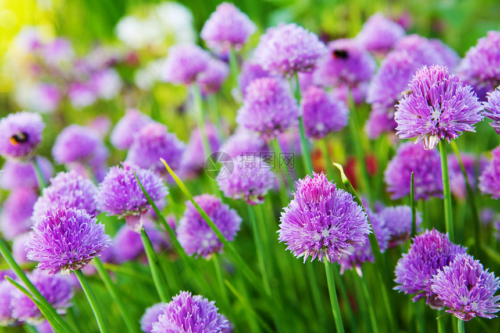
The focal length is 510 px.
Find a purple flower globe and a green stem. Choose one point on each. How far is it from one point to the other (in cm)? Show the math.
Purple flower globe: pixel (322, 221), depth ≈ 18.4 cm
Green stem: pixel (447, 191), depth ≈ 21.0 cm
Gap in the image plane ≈ 5.6 cm
Depth gap = 21.0 - 18.4 = 2.6 cm
Total distance = √(gap in the image plane² + depth gap²) = √(5.6² + 2.6²) = 6.2 cm
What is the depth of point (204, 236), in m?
0.25
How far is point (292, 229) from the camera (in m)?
0.19
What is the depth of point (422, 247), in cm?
20.3
